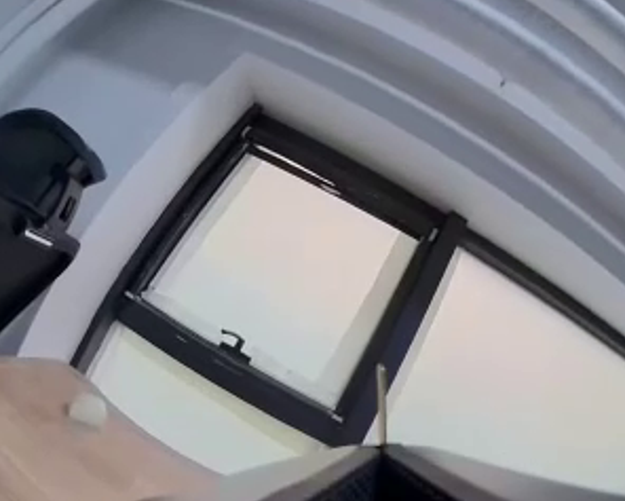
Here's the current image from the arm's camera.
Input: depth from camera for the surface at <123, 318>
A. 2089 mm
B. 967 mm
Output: B
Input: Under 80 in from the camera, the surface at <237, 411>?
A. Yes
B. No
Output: A
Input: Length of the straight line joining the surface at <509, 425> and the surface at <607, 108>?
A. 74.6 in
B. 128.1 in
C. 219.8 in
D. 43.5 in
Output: D
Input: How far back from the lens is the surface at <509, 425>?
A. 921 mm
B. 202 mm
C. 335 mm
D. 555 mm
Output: A
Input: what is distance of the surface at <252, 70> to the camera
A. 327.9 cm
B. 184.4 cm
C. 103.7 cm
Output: C
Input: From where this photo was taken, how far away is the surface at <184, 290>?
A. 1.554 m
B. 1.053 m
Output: B
